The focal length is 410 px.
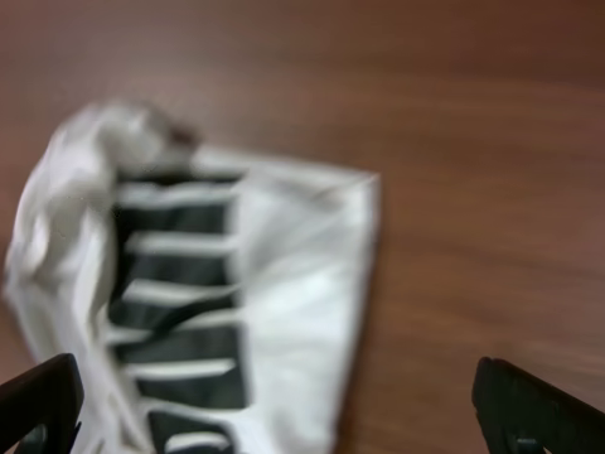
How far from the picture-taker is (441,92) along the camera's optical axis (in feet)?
0.797

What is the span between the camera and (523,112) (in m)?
0.233

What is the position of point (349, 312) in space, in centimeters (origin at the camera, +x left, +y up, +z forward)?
(-2.9, -5.3, 25.6)

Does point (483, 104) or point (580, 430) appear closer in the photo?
point (580, 430)

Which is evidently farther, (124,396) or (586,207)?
(124,396)

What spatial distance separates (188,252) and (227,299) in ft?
0.129

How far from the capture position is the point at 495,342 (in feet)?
0.794

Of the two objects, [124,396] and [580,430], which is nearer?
[580,430]

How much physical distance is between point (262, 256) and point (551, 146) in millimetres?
176

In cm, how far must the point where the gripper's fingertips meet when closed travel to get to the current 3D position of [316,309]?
16.4

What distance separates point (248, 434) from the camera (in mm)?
265

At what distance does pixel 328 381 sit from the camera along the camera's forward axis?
255mm

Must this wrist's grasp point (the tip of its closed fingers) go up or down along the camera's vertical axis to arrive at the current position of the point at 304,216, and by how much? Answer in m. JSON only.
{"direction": "up", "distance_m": 0.041}

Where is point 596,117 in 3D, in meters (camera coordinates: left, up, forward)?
(-0.158, 0.059, 0.224)

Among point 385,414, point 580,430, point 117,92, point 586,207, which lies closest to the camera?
point 580,430

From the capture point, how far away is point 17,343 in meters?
0.340

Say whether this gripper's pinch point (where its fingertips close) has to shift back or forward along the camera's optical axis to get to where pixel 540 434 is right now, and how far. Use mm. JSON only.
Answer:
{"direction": "back", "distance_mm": 19}

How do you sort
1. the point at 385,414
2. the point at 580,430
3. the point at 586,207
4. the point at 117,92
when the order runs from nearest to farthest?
the point at 580,430
the point at 586,207
the point at 385,414
the point at 117,92

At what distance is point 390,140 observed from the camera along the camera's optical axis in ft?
0.825

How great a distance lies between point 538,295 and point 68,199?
299 millimetres

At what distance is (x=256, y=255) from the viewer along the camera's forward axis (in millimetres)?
256

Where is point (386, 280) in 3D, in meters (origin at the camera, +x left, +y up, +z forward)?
(-0.052, -0.033, 0.256)

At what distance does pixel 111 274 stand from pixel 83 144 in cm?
9.0

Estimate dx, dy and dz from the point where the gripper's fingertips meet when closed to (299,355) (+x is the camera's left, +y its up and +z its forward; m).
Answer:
(-0.002, -0.047, 0.165)

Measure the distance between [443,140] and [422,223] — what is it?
0.050 meters

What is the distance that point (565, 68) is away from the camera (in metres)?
0.226

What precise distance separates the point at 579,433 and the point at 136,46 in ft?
1.072
